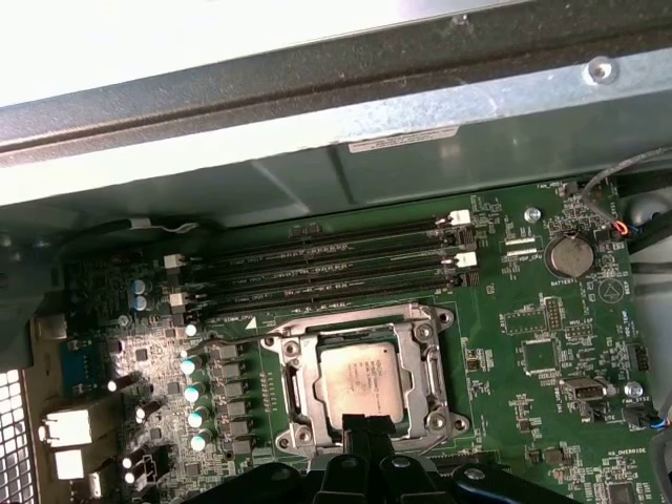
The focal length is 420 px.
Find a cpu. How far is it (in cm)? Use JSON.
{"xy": [362, 381], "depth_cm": 21.3}
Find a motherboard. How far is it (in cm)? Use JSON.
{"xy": [546, 348], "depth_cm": 21.2}
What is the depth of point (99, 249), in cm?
22.7
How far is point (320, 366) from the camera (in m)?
0.216
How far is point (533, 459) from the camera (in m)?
0.209
